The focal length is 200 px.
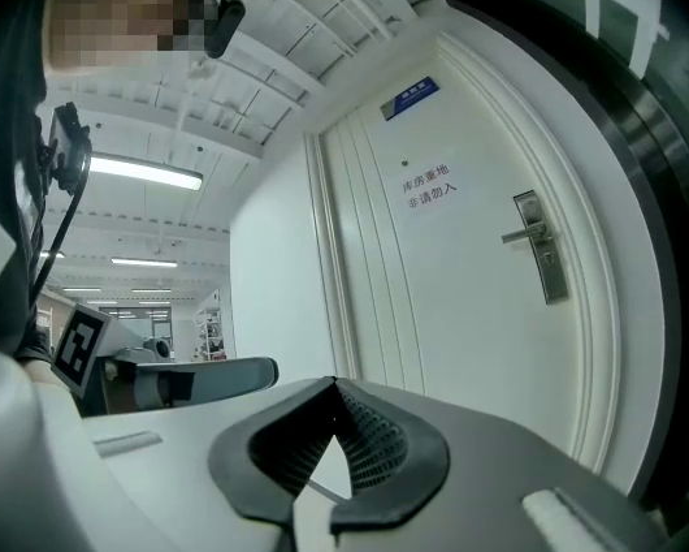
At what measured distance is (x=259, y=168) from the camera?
154.9 cm

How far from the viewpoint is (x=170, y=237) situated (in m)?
2.118

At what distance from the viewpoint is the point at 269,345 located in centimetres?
115.5

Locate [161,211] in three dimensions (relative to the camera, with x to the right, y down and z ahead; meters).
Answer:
(-2.329, -0.850, 1.884)

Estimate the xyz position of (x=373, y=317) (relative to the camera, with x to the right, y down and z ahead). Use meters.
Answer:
(0.117, 0.163, 0.770)

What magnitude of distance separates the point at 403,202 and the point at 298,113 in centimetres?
126.2

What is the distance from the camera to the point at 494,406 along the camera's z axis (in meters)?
0.449

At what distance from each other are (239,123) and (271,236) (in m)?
1.208

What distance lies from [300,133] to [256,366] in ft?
4.982

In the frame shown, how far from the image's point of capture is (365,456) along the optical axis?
0.235 ft

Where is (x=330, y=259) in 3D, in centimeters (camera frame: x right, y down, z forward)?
(-6.2, -7.5, 89.4)

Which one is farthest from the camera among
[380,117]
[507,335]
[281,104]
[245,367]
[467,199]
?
[281,104]

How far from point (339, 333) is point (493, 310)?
0.579 m

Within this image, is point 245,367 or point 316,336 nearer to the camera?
point 245,367

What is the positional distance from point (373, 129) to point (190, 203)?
2325 mm

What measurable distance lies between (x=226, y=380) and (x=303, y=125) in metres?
1.579

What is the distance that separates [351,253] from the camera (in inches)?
34.39

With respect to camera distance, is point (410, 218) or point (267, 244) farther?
point (267, 244)

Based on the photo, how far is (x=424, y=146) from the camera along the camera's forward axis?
682 mm

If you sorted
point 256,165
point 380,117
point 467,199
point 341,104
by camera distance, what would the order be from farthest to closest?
point 256,165, point 341,104, point 380,117, point 467,199

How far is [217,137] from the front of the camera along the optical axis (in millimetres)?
1346

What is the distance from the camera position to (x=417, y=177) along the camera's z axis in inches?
27.45

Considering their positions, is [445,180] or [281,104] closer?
[445,180]
